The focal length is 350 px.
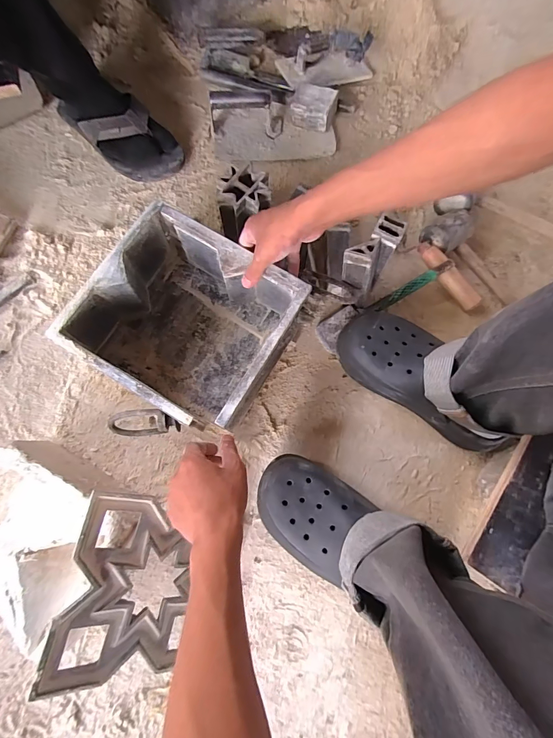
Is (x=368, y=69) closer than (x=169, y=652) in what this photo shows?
No

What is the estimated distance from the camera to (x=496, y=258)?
0.651 m

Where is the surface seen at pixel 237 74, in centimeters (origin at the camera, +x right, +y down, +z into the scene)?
(-7.4, -55.7, 67.1)

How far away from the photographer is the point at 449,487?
20.57 inches

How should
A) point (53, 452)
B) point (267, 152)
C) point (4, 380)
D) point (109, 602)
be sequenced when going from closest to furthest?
point (109, 602)
point (53, 452)
point (4, 380)
point (267, 152)

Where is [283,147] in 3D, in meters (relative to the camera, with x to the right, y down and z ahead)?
(0.014, -0.411, 0.657)

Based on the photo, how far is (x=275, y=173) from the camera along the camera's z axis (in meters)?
0.652

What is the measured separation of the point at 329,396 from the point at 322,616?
0.990 feet

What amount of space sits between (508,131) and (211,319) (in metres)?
0.424

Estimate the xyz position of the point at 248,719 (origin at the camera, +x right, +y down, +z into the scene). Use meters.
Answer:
(-0.016, 0.198, 0.200)

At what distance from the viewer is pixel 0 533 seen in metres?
0.430

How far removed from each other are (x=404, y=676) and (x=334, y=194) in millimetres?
392

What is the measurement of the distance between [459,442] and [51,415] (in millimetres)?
617

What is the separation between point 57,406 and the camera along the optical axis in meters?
0.548

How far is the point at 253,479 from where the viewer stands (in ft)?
1.735

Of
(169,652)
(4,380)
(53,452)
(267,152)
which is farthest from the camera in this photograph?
(267,152)

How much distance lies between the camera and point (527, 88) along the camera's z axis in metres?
0.252

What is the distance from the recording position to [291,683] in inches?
18.32

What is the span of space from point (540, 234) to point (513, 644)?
2.346 feet

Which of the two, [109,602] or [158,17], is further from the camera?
[158,17]

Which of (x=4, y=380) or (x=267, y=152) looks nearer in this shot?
(x=4, y=380)

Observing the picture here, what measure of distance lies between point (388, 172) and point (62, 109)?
65.8 centimetres

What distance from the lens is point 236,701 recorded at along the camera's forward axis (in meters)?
0.205
